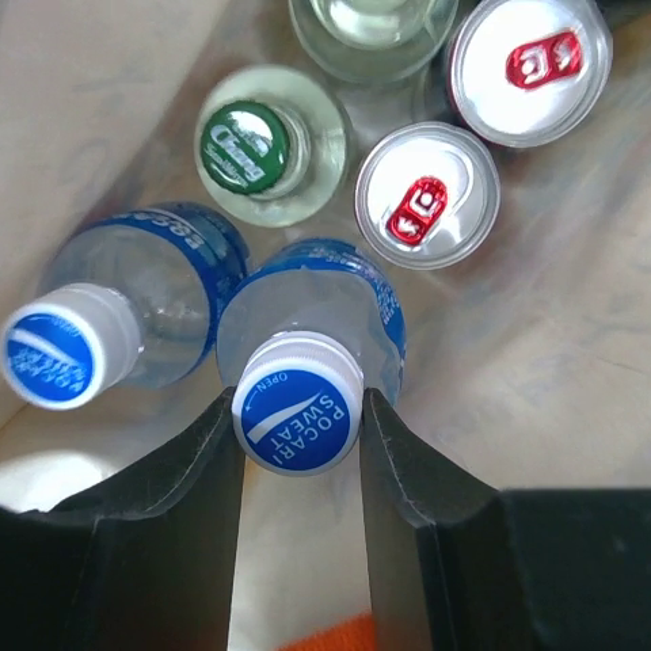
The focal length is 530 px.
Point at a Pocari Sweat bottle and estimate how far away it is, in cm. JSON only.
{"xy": [300, 353], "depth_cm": 11.9}
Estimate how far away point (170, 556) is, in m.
0.07
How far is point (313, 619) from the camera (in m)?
0.16
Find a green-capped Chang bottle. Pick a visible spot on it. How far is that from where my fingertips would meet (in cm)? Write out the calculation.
Where the fingertips would meet: pixel (301, 398), depth: about 14.9 cm
Green-capped Chang bottle: pixel (270, 149), depth: about 15.5 cm
Forward = object depth - fingertip depth = 15.5 - 14.9 = 0.6 cm
Right of the fingertips: about -0.9 cm
Down from the fingertips: about -7.2 cm
Distance = sqrt(forward^2 + right^2 + down^2) = sqrt(0.6^2 + (-0.9)^2 + (-7.2)^2) = 7.3 cm
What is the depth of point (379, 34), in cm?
17.9
